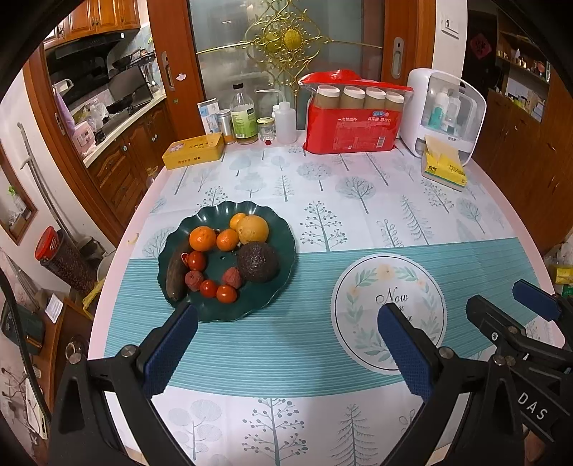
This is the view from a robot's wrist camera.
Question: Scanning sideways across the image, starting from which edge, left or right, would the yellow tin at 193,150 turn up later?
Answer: right

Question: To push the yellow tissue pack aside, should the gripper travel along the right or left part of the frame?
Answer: right

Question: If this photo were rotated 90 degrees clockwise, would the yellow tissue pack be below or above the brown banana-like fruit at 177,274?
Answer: below

